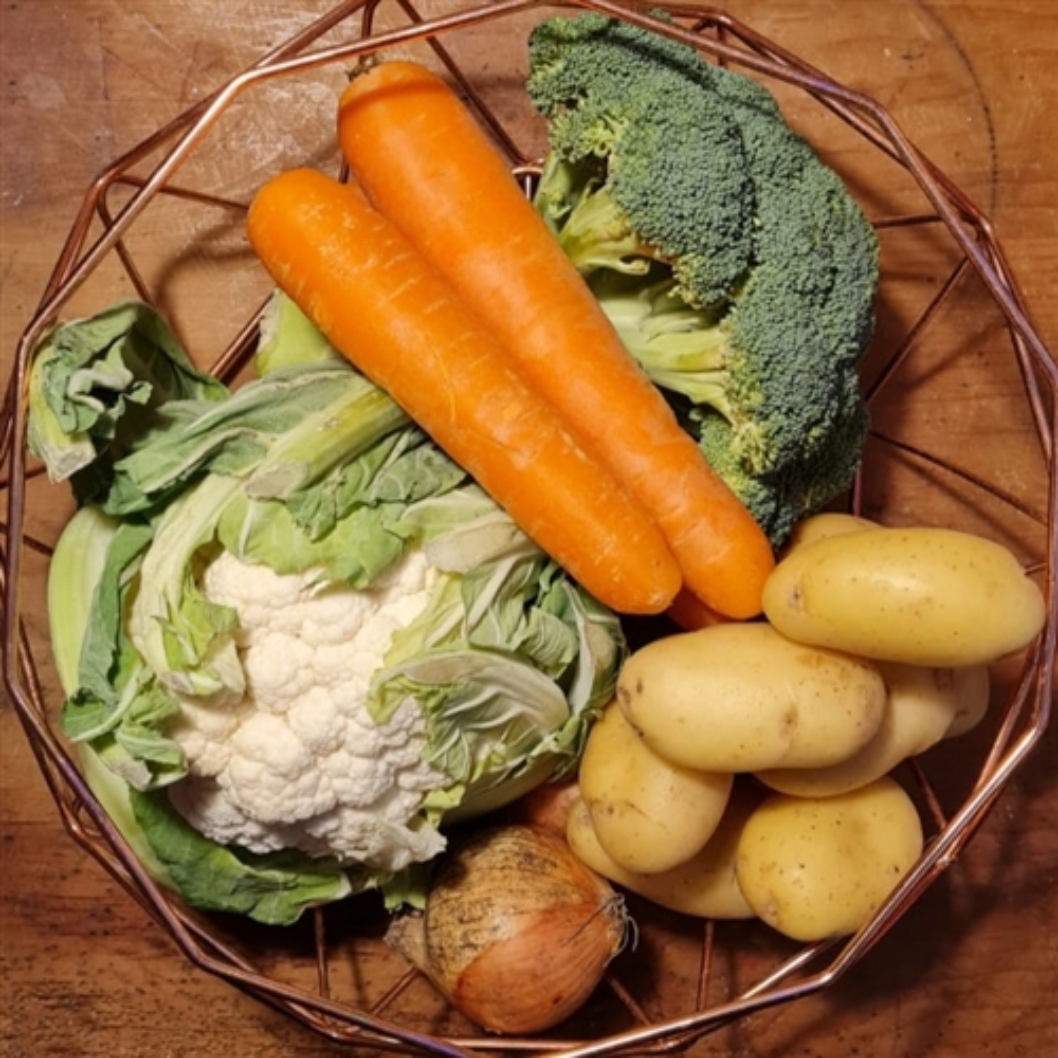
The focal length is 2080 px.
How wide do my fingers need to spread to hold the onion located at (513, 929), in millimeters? Around 68 mm across.
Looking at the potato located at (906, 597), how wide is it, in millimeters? Something like 40 mm.
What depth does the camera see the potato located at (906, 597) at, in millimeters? It's about 622 mm away.
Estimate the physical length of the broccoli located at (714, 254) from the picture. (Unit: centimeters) Roughly 17.1 cm at its longest.
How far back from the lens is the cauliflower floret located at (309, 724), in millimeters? Depth: 661 mm.
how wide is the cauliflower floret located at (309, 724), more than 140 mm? No
